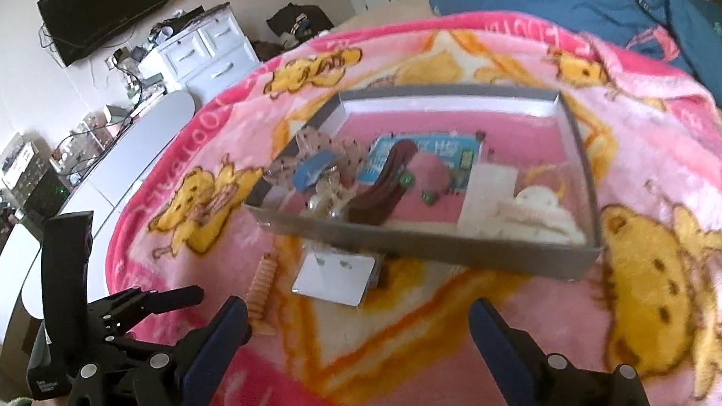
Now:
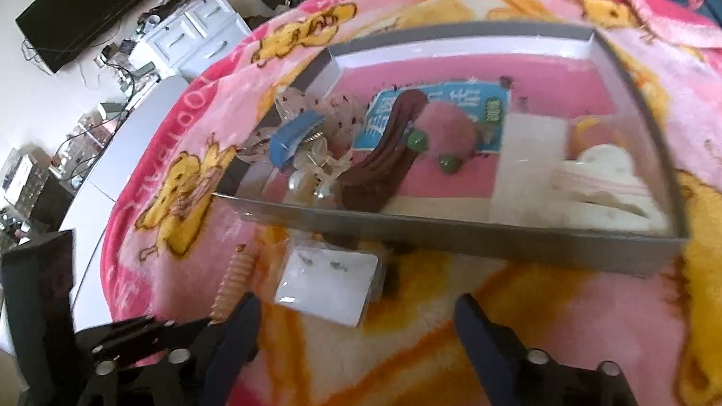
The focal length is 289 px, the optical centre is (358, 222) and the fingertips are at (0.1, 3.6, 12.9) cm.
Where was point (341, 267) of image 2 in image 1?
[348, 265]
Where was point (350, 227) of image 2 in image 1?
[354, 238]
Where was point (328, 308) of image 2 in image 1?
[336, 294]
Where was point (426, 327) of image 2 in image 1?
[408, 308]
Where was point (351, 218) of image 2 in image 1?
[356, 230]
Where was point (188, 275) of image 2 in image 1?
[209, 272]
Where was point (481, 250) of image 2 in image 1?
[449, 257]
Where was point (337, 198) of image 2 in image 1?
[345, 217]
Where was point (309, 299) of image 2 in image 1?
[321, 289]
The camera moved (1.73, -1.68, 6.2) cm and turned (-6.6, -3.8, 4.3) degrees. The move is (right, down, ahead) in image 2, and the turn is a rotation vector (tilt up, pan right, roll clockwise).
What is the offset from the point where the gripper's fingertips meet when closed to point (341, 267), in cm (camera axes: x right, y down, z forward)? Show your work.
In image 1: (348, 265)
Lens distortion: small
With the camera's turn undone = (348, 265) rotated by (6.6, 3.8, -4.3) degrees = (369, 231)
Parallax in y = 231 - 267 = -36 px
Pixels from centre = 231 - 222 = 9 px
Depth = (focal length * move down - pixels from centre * move ahead) / parallax = (289 * (-1.68) - 9 * 6.2) / (-36) = (-485.52 - 55.8) / (-36) = -541.32 / (-36) = 15.0 cm
Right of the camera = (x - centre x) * depth / focal length = (341 - 358) * 15.0 / 289 = -0.9 cm
Down from the camera = (y - centre y) * depth / focal length = (267 - 222) * 15.0 / 289 = 2.3 cm
Offset = (right, down, depth) - fingertips = (-0.9, 2.3, 15.0) - (0.1, 3.6, 12.9) = (-1.0, -1.3, 2.1) cm
Between the fingers? no
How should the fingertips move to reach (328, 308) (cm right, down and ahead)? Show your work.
In image 1: (336, 294)
Lens distortion: small
With the camera's turn undone = (336, 294) rotated by (6.6, 3.8, -4.3) degrees = (360, 260)
Parallax in y = 260 - 308 = -48 px
Pixels from centre = 260 - 222 = 38 px
Depth = (focal length * move down - pixels from centre * move ahead) / parallax = (289 * (-1.68) - 38 * 6.2) / (-48) = (-485.52 - 235.6) / (-48) = -721.12 / (-48) = 15.0 cm
Right of the camera ~ -1.6 cm
Down from the camera ~ 4.7 cm
Offset = (right, down, depth) - fingertips = (-1.6, 4.7, 15.0) - (0.1, 3.6, 12.9) = (-1.7, 1.1, 2.1) cm
Between the fingers? no
